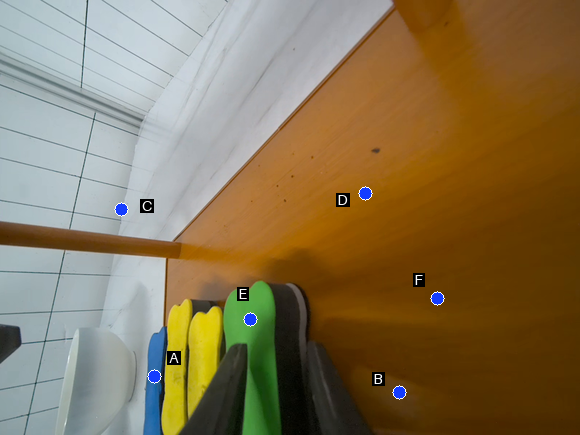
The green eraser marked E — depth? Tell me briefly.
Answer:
0.101 meters or so.
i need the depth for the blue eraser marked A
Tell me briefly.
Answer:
Close to 0.166 meters.
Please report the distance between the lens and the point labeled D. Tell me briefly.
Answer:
Somewhere near 0.100 meters.
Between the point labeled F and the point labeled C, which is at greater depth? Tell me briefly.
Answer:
The point labeled C, I'd say.
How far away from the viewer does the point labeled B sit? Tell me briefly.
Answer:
Maybe 0.078 meters.
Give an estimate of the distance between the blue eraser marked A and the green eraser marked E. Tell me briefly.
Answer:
Just about 0.121 meters.
